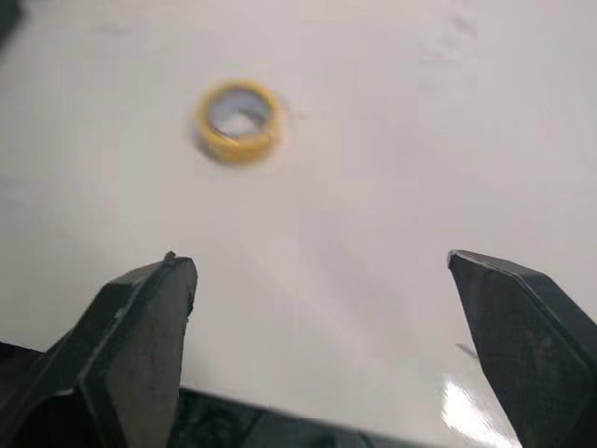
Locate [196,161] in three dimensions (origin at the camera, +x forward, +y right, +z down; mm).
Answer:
(211, -59, -36)

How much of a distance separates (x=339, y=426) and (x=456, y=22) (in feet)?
0.901

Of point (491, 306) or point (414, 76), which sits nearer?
point (491, 306)

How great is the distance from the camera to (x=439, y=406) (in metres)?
0.163

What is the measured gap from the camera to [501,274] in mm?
77

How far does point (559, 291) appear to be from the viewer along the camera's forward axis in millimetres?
68

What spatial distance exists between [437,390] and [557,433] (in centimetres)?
11.1

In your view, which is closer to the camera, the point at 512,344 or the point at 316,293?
the point at 512,344

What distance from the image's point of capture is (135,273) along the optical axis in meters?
0.080

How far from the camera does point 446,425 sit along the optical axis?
0.530 ft

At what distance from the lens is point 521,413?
70 millimetres

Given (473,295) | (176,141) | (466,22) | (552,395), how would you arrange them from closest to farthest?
(552,395), (473,295), (176,141), (466,22)

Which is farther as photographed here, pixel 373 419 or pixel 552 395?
pixel 373 419

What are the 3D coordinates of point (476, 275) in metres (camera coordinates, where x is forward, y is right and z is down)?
(0.088, 0.043, 0.012)

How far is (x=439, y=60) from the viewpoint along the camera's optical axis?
24.8cm

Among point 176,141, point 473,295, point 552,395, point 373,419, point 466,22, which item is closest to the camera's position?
point 552,395

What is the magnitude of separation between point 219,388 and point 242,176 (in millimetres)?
111

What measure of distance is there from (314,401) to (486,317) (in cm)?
10.7

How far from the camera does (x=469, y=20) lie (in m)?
0.265

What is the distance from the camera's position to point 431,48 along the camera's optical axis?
25.2cm

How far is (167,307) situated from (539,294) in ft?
0.242

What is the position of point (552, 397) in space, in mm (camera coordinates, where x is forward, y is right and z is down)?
(62, 43, 29)

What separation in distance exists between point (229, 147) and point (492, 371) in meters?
0.166
